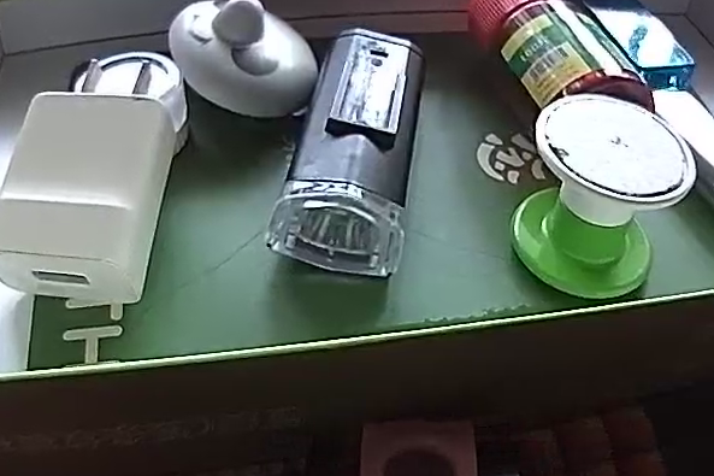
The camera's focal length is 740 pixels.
If you walked around to the far side and faced the camera, would the green-and-white spool be on your right or left relative to the white charger?
=> left
If y counts upward from the bottom of the image, does max(y of the white charger, y of the red-capped bottle @ (543, 39)) equal the y of the white charger?
=> no
Using the usual image convention with the origin at the top-left corner, which has a smaller row index: the black flashlight or the red-capped bottle @ (543, 39)?
=> the red-capped bottle
If the arm picks up the white charger and sets it down on the red-capped bottle @ (543, 39), is its sideways motion in the image rightward?
=> yes
If you're looking at the green-and-white spool in the image and want to look at the black flashlight next, which way do you shift your gaze, right or left?
=> left
Could the gripper sweep through the whole left half of the photo and hit the part of the green-rimmed cardboard box @ (116, 406)?
=> yes
